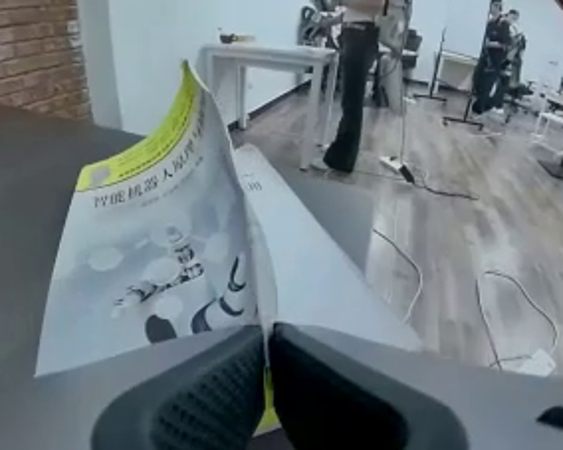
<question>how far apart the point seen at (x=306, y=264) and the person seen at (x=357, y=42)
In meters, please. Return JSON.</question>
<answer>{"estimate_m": 1.89}</answer>
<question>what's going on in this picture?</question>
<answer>a dark two-fingered gripper is at the edge of a paperback with a bent cover, in a room with a wood-look floor, a white table and someone standing in the background.</answer>
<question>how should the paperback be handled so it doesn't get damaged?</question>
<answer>grip it gently and move slowly so the bent cover doesn't crease or tear.</answer>
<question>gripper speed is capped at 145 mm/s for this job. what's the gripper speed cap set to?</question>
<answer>145 mm/s</answer>
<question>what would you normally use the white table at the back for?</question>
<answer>putting things on or working at</answer>
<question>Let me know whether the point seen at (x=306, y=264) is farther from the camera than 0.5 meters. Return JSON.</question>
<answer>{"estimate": false}</answer>
